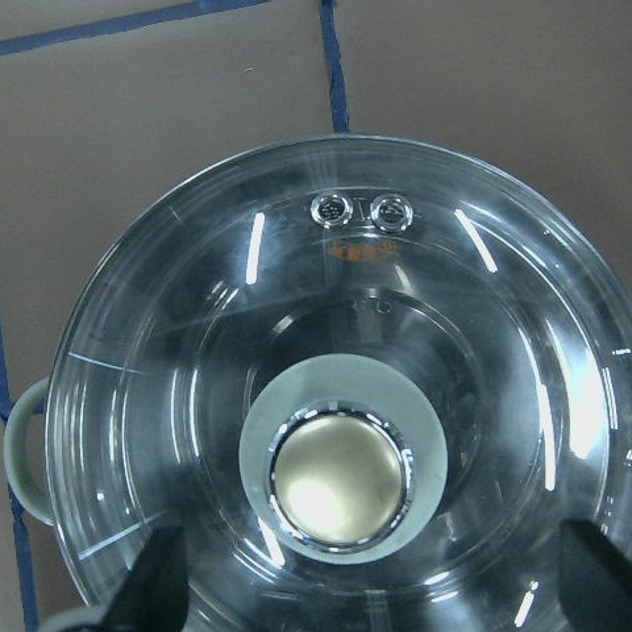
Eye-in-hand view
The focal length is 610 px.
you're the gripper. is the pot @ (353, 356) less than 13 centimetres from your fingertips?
yes
